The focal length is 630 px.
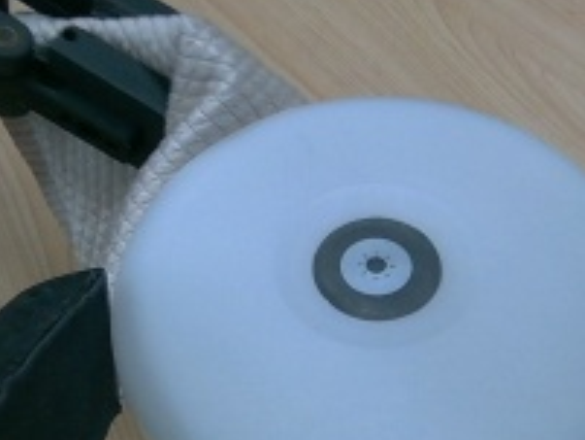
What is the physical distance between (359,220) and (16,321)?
4.6 cm

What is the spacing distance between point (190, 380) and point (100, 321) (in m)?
0.017

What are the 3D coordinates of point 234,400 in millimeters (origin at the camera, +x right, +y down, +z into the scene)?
(-7, 22, 74)

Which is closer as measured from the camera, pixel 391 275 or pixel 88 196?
pixel 391 275

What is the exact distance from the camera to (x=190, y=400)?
0.247 feet

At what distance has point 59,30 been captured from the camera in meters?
0.126

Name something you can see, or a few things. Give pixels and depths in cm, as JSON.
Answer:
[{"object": "white cylinder", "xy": [382, 348], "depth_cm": 7.7}]

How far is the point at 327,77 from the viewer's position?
32.6cm

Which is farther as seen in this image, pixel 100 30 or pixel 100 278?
pixel 100 30

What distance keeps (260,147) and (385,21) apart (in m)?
0.278

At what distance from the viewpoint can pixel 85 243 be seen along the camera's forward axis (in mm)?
157

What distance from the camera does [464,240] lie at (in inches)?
3.40

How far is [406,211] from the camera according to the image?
0.091m

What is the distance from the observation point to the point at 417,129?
3.95 inches

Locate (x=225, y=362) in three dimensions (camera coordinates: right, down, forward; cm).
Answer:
(-0.8, 1.8, 7.8)

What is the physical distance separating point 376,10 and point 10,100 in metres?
0.271

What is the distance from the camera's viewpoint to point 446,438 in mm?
69

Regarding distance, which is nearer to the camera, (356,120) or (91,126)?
(356,120)
